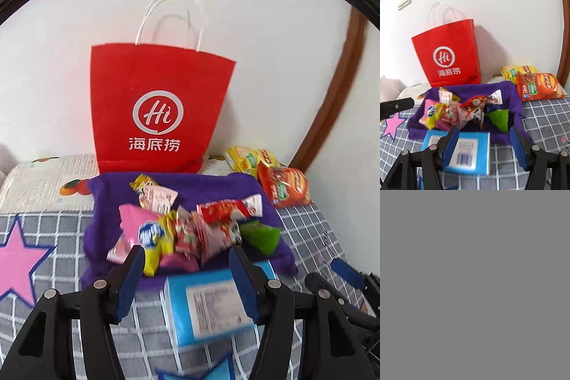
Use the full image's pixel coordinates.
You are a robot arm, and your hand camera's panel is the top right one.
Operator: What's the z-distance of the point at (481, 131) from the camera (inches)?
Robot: 10.4 in
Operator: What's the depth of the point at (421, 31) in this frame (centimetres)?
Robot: 37.2 cm
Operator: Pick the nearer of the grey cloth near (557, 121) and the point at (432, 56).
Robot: The grey cloth near (557, 121)
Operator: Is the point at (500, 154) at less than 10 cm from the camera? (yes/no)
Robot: No
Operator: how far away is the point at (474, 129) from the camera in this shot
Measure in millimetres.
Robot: 272 mm
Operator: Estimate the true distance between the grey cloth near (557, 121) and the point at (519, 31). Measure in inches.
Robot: 15.5 in
